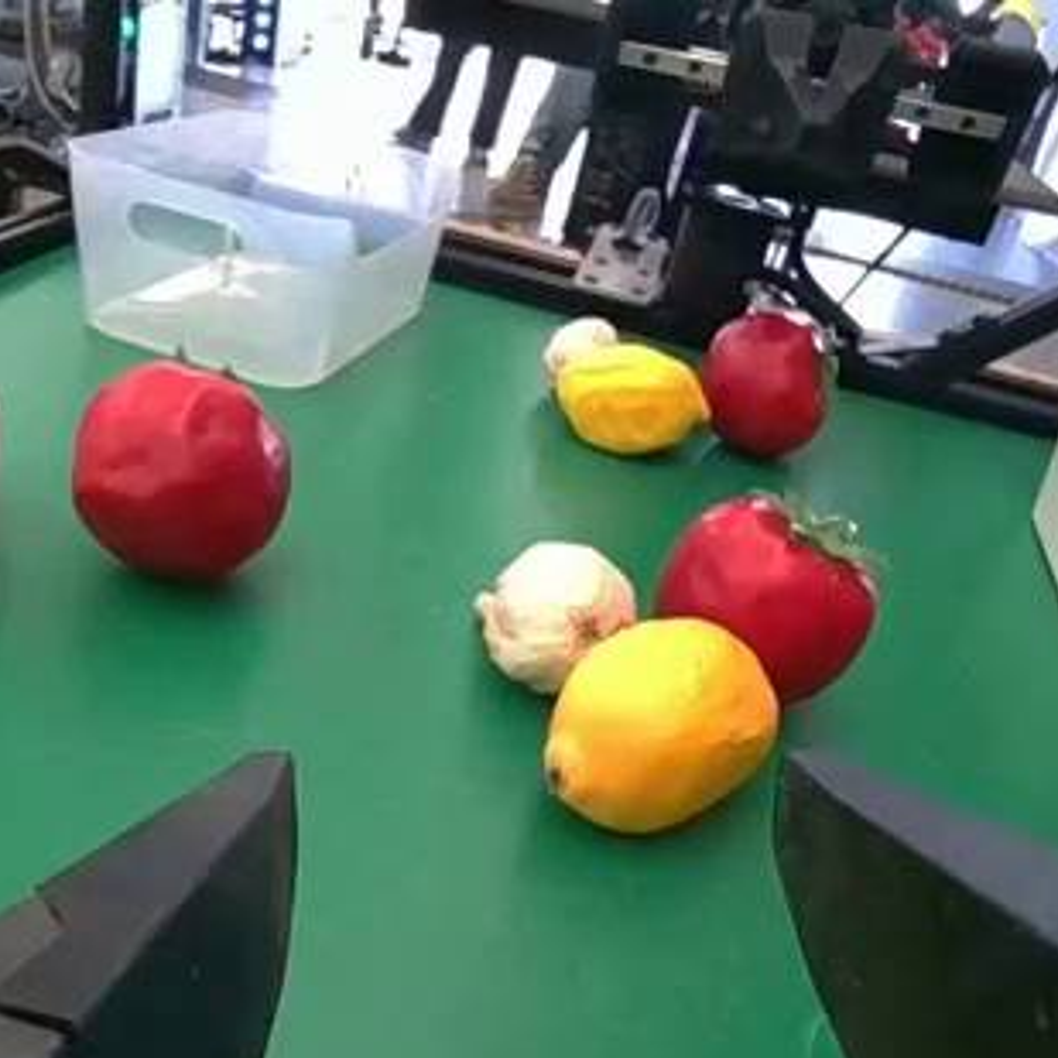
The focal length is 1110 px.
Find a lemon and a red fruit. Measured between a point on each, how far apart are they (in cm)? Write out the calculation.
Lemon: at (669, 703), depth ≈ 28.8 cm
Red fruit: at (179, 474), depth ≈ 32.9 cm
Offset in the image plane ≈ 15.1 cm
Depth offset = 32.9 - 28.8 = 4.1 cm
Straight-line distance = sqrt(offset in the image plane^2 + depth offset^2) = sqrt(15.1^2 + 4.1^2) = 15.6 cm
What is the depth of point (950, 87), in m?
0.481
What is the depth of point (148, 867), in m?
0.079
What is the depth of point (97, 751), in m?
0.297
